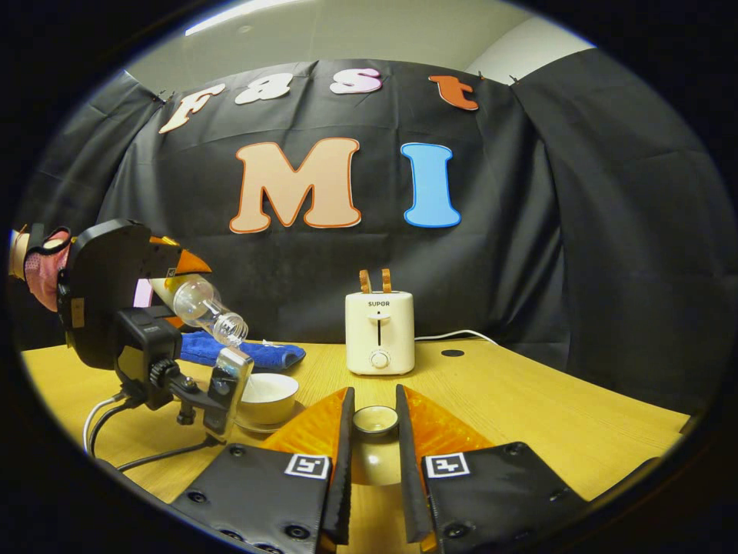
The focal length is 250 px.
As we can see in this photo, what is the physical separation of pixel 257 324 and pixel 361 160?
0.647 meters

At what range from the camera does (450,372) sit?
1.353 ft

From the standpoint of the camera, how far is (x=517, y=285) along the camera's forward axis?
2.009ft

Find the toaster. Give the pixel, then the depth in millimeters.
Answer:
[380, 331], 417 millimeters

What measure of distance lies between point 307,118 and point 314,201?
1.286ft

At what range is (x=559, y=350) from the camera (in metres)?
0.541

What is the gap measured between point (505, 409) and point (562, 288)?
0.526 m

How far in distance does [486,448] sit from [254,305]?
0.740m

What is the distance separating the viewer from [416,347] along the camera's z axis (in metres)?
0.626

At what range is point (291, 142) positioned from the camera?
666 millimetres

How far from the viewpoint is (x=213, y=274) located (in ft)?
2.185

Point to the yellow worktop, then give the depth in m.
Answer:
[500,400], 0.267 m

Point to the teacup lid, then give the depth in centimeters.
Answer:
(375,421), 11.3 centimeters

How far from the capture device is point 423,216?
66.7cm

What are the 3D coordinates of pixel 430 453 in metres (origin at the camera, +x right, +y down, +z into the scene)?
(0.022, 0.075, 0.069)

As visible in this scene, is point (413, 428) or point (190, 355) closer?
point (413, 428)

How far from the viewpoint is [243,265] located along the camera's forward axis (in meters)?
0.673

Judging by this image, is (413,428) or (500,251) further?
(500,251)

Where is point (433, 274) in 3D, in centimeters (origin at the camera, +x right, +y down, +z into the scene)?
(17.6, -0.9, 65.3)

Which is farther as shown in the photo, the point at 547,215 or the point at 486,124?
the point at 486,124
